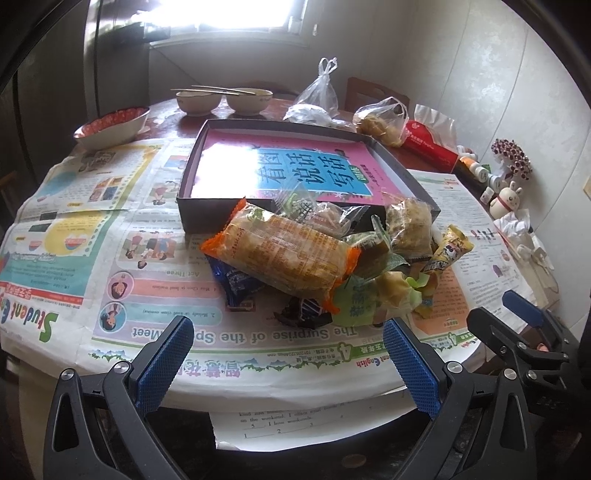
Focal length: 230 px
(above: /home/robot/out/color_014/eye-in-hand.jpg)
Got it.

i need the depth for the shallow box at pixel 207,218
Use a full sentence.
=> The distance between the camera and the shallow box at pixel 207,218 comes out to 0.191 meters.
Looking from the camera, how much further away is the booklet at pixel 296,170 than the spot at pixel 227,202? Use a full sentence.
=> Along the optical axis, the booklet at pixel 296,170 is offset behind the spot at pixel 227,202 by 0.106 meters.
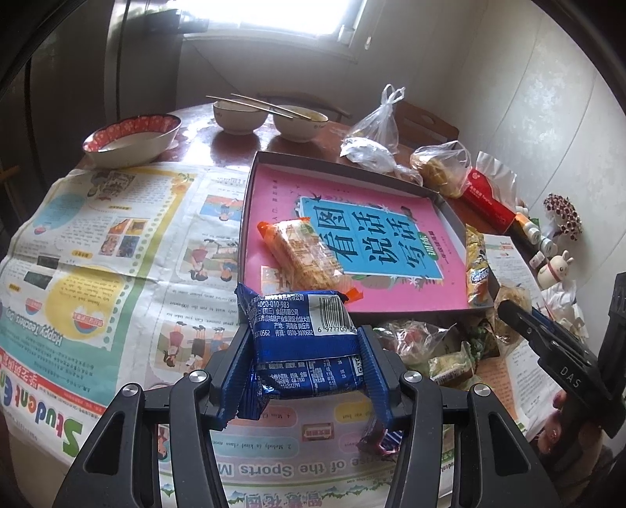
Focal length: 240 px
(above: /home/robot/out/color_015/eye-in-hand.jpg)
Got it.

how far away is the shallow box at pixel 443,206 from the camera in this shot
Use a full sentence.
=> The estimated depth of the shallow box at pixel 443,206 from the camera is 0.345 meters.
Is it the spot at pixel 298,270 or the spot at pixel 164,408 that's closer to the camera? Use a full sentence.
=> Comparing the spot at pixel 298,270 and the spot at pixel 164,408, the smaller distance from the camera belongs to the spot at pixel 164,408.
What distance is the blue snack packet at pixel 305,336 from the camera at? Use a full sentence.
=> The blue snack packet at pixel 305,336 is at a depth of 0.103 meters.
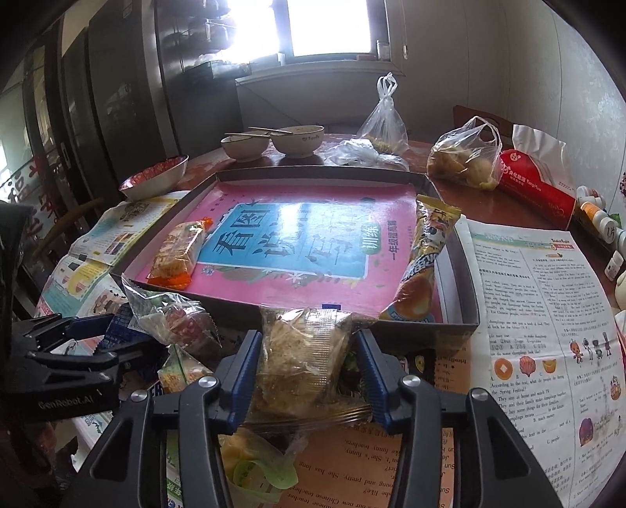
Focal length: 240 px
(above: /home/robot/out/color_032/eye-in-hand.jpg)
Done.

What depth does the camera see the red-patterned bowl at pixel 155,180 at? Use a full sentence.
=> Measured from the camera, the red-patterned bowl at pixel 155,180 is 0.361 meters away.
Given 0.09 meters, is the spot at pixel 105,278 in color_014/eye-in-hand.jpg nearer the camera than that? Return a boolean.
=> false
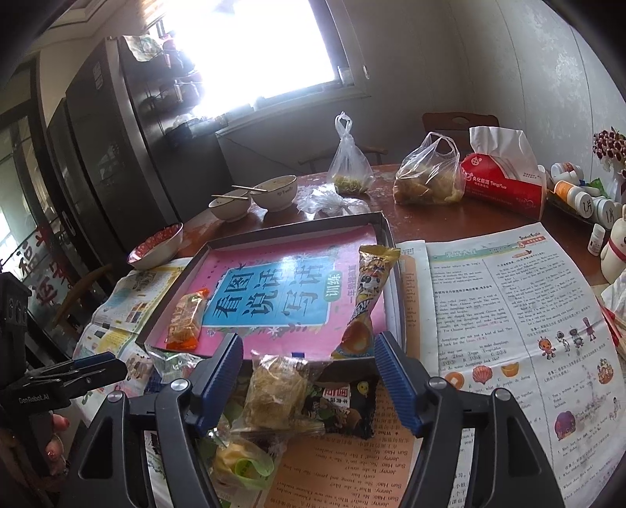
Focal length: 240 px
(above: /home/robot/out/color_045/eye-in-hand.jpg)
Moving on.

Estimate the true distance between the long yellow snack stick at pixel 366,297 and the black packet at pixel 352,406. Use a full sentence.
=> Going straight from the long yellow snack stick at pixel 366,297 to the black packet at pixel 352,406 covers 0.086 meters.
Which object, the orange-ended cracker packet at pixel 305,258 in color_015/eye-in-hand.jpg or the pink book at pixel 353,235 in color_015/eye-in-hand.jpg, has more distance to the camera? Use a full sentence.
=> Of the orange-ended cracker packet at pixel 305,258 in color_015/eye-in-hand.jpg and the pink book at pixel 353,235 in color_015/eye-in-hand.jpg, the one with the larger depth is the pink book.
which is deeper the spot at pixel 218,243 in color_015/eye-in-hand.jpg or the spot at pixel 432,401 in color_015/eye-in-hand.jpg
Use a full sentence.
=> Of the spot at pixel 218,243 in color_015/eye-in-hand.jpg and the spot at pixel 432,401 in color_015/eye-in-hand.jpg, the one with the larger depth is the spot at pixel 218,243 in color_015/eye-in-hand.jpg.
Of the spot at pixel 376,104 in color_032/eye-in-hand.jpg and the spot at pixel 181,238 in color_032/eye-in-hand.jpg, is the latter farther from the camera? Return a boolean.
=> false
